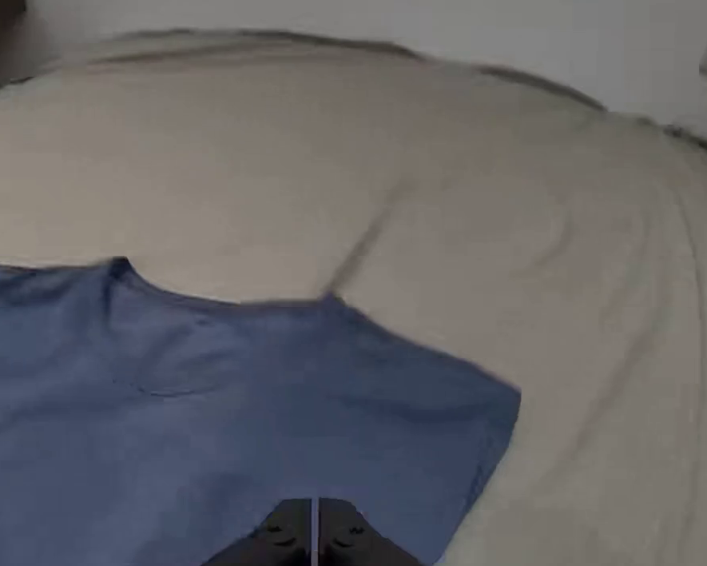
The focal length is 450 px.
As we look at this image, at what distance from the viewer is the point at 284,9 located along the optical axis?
0.996m

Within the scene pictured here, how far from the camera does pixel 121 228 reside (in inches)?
15.50

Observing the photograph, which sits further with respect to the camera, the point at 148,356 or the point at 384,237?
the point at 384,237

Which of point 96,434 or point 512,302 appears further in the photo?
point 512,302

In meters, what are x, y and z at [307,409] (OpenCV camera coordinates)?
(-0.029, 0.081, 0.281)

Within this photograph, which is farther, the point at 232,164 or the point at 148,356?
the point at 232,164

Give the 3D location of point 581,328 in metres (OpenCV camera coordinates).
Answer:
(0.207, 0.039, 0.379)

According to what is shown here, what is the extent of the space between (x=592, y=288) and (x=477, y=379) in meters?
0.198

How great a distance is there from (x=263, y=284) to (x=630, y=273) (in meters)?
0.402

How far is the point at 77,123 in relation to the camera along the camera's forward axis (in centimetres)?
56.6

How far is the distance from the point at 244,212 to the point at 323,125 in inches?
9.71

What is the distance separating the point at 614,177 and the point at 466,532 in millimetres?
654

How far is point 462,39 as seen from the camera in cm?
101.8

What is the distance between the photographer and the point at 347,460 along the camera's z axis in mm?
259

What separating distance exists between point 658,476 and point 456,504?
171 mm

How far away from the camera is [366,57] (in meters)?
0.944

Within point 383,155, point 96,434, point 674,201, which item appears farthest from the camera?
point 674,201

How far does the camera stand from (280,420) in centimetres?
27.2

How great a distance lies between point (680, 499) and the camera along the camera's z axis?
25.8 centimetres

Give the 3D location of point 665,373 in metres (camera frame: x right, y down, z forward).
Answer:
(0.289, 0.078, 0.353)

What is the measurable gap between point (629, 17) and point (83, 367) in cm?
132.2

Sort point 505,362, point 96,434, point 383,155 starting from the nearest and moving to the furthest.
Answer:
point 96,434
point 505,362
point 383,155

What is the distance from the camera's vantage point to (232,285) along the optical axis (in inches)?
14.00
